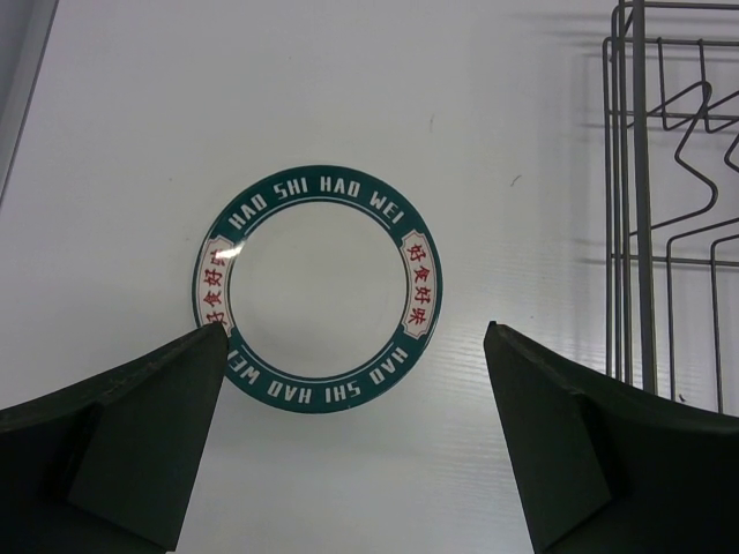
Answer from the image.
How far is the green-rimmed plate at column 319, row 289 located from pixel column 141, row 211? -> 15.8 centimetres
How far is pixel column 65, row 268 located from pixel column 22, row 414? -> 33.4 centimetres
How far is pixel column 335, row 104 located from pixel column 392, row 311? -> 17.5 centimetres
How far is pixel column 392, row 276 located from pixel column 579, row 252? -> 14.1 centimetres
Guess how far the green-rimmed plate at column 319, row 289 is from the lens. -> 33.6 centimetres
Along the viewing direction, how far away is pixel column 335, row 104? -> 36.7 centimetres
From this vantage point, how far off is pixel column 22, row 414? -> 7.4 centimetres
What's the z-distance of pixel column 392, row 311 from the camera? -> 33.0 centimetres
